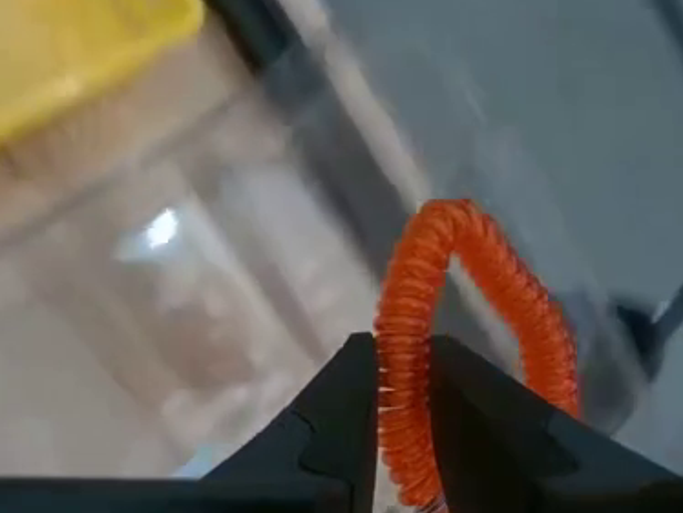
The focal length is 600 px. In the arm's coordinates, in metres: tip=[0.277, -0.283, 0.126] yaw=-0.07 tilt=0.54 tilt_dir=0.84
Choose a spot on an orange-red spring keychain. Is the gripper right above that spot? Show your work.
Orange-red spring keychain: pixel (450, 229)
Spot straight below the gripper: (254, 318)
Error right in the image ≈ 0.008 m
Error up in the image ≈ 0.024 m
Image right, in the arm's axes = (cos(yaw), sin(yaw)) = (cos(-0.07), sin(-0.07)) = (0.998, -0.070)
Image up, in the arm's axes = (-sin(yaw), cos(yaw)) = (0.070, 0.998)
Move = error right × image right + error up × image up = 0.008 × (0.998, -0.070) + 0.024 × (0.070, 0.998) = (0.010, 0.023) m
Target = tip + move = (0.277, -0.283) + (0.010, 0.023) = (0.287, -0.260) m
Distance to move = √(0.010² + 0.023²) = 0.025 m
Lined up (within 0.02 m)? 0.025 ≥ 0.02, so no
